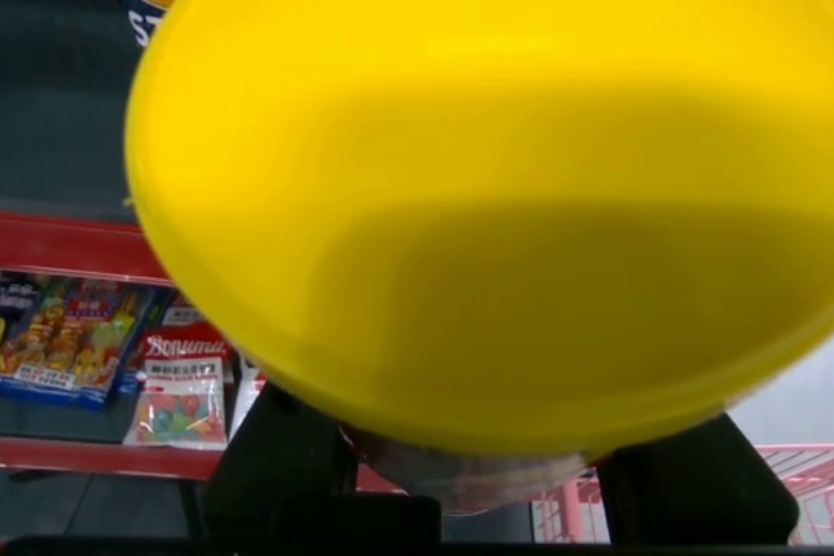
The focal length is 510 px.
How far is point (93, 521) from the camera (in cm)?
94.0
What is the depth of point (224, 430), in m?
0.670
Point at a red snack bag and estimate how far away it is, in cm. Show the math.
Pixel: (178, 419)
Edge pixels: (175, 445), (179, 327)
Span in the image = sqrt((179 - 175)^2 + (445 - 327)^2) = 118 px
Physical span: about 15.7 cm
Depth = focal length * physical span / span in the image = 510 * 15.7 / 118 = 67.9 cm
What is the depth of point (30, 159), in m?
0.362
